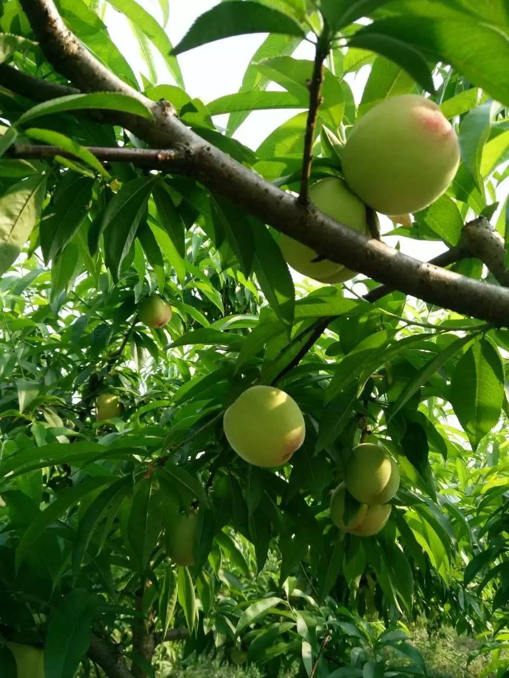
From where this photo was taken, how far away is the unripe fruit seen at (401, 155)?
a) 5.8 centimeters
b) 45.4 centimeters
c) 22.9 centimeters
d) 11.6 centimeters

b) 45.4 centimeters

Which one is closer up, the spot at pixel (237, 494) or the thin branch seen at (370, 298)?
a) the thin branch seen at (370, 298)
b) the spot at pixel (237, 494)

a) the thin branch seen at (370, 298)

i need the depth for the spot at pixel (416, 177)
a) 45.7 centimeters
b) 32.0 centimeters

a) 45.7 centimeters

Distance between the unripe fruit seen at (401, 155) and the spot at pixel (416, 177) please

1.3 centimeters

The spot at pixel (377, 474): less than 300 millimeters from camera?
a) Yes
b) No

b) No

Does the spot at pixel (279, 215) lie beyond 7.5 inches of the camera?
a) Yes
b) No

a) Yes

